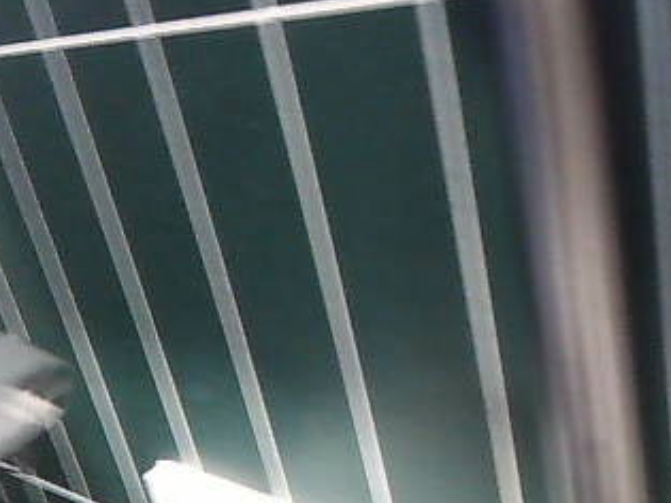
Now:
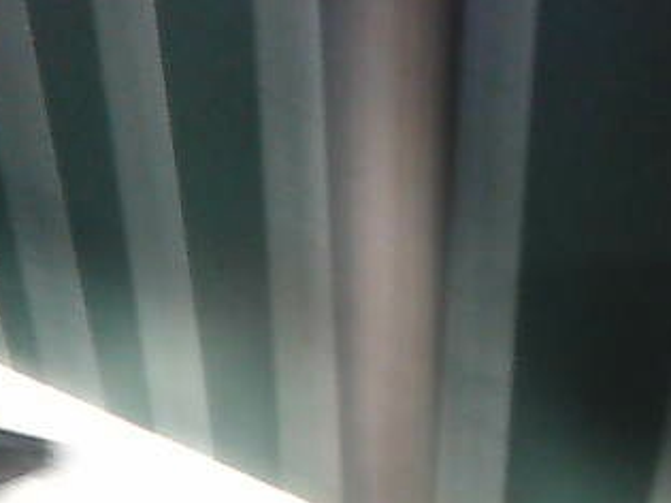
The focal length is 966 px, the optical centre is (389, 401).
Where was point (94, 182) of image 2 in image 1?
[300, 308]
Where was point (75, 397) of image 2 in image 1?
out of view
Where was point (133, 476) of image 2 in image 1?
out of view
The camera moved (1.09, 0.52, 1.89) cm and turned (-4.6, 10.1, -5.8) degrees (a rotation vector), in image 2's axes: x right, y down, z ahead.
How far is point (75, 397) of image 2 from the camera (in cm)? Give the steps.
Same point in image 1: out of view, so can't triangulate
Estimated depth ≈ 45.2 cm
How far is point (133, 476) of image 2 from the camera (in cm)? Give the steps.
Same point in image 1: out of view, so can't triangulate
Estimated depth ≈ 44.2 cm
